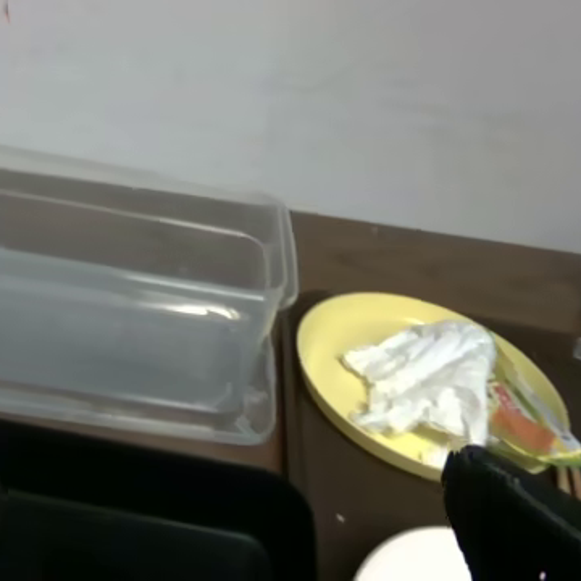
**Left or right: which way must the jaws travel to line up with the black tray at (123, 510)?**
left

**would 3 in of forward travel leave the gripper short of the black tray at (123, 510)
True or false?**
true

